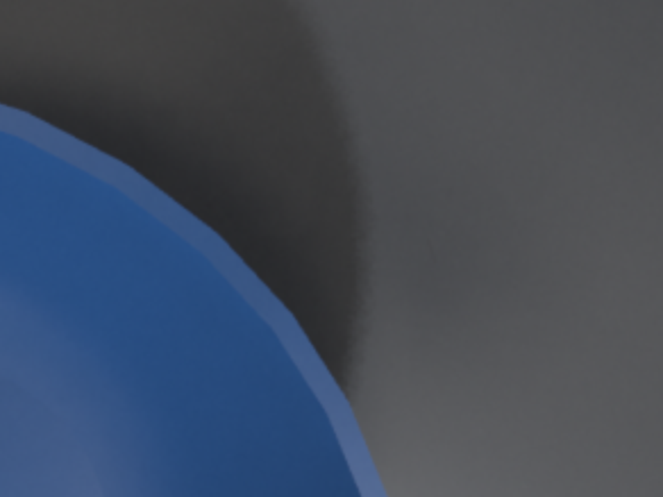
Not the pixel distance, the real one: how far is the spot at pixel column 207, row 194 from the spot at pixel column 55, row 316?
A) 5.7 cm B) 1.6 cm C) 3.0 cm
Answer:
C)
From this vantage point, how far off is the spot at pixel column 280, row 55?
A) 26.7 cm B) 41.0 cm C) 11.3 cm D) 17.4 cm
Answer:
D)
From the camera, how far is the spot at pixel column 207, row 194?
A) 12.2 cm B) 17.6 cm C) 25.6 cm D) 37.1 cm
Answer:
B)
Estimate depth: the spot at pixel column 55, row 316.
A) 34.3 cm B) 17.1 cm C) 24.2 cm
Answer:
B)
